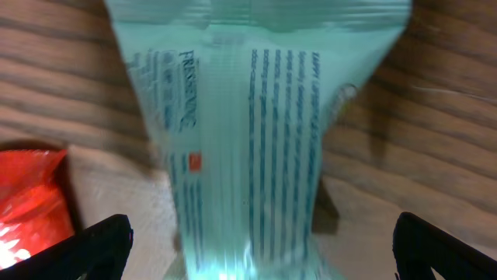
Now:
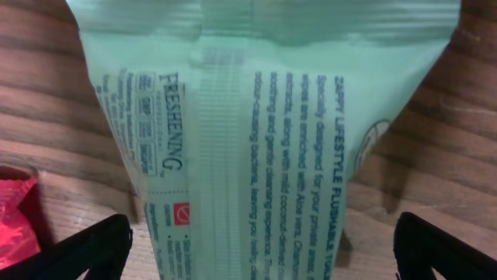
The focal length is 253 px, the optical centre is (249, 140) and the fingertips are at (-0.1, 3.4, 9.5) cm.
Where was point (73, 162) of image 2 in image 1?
[98, 136]
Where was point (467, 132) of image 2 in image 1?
[433, 109]
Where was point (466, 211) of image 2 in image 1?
[438, 182]
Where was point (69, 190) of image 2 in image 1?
[93, 162]
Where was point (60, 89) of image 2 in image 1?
[91, 72]
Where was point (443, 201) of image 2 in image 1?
[417, 172]
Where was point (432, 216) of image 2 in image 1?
[409, 186]
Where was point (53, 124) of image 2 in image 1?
[83, 103]
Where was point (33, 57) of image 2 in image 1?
[70, 45]
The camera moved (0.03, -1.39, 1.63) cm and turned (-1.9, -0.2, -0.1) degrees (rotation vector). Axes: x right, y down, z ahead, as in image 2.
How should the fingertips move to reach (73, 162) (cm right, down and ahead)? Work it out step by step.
Match in image 1: (98, 136)
Lens distortion: small
With the camera's turn undone = (98, 136) rotated by (1.9, 0.2, 0.1) degrees = (99, 127)
Parallax in y = 127 - 162 = -35 px
Pixels from centre = 127 - 140 = -13 px
Depth = (focal length * move down - pixels from centre * move ahead) / parallax = (253 * (-1.39) - (-13) * 1.63) / (-35) = (-351.67 - (-21.19)) / (-35) = -330.48 / (-35) = 9.4 cm
Right of the camera = (x - centre x) * depth / focal length = (73 - 249) * 9.4 / 253 = -6.5 cm
Down from the camera = (y - centre y) * depth / focal length = (162 - 140) * 9.4 / 253 = 0.8 cm
Offset = (right, down, depth) - fingertips = (-6.5, 0.8, 9.4) - (-0.1, 3.4, 9.5) = (-6.4, -2.6, -0.1) cm
Between the fingers? no
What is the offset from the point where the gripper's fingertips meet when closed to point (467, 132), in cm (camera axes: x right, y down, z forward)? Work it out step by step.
Match in image 1: (433, 109)
Lens distortion: small
With the camera's turn undone = (433, 109) rotated by (1.9, 0.2, 0.1) degrees = (435, 101)
Parallax in x = 435 - 467 = -32 px
Pixels from centre = 435 - 249 = 186 px
Depth = (focal length * move right - pixels from centre * move ahead) / parallax = (253 * 0.03 - 186 * 1.63) / (-32) = (7.59 - 303.18) / (-32) = -295.59 / (-32) = 9.2 cm
Right of the camera: about 8.1 cm
Down from the camera: about -0.3 cm
Offset = (right, down, depth) - fingertips = (8.1, -0.3, 9.2) - (-0.1, 3.4, 9.5) = (8.2, -3.7, -0.3) cm
Between the fingers? no
